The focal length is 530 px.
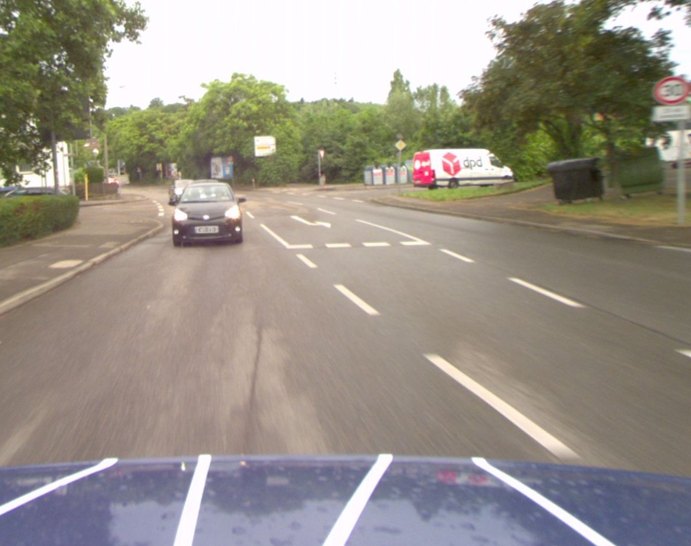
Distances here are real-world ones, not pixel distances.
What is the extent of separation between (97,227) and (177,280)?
1034 cm

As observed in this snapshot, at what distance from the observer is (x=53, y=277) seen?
8.31 m

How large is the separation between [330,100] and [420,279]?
203ft

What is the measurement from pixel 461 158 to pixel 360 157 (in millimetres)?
17937

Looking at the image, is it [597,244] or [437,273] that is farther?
[597,244]

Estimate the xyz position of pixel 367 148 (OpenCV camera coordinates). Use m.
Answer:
(1.69, -11.93, 52.47)

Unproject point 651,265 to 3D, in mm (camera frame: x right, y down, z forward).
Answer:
(4515, -232, 9919)

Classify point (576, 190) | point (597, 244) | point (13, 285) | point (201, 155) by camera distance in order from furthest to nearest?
point (201, 155), point (576, 190), point (597, 244), point (13, 285)

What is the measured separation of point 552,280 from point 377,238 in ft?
19.0

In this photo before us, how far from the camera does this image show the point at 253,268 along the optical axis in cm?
969

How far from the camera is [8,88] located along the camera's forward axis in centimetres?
1097

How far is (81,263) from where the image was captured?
31.9ft

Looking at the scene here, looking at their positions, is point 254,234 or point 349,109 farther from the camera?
point 349,109

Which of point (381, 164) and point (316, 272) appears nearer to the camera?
point (316, 272)

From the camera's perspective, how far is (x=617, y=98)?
1581 centimetres

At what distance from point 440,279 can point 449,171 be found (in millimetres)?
27862

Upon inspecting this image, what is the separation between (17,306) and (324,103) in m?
63.5

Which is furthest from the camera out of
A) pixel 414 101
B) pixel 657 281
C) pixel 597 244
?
pixel 414 101

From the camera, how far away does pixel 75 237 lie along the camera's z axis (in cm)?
1368

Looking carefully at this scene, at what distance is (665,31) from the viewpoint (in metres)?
17.2

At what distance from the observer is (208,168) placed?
6324 cm

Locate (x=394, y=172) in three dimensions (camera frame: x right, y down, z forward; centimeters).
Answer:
(362, -829, 4580)

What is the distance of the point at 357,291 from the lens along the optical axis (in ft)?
25.8
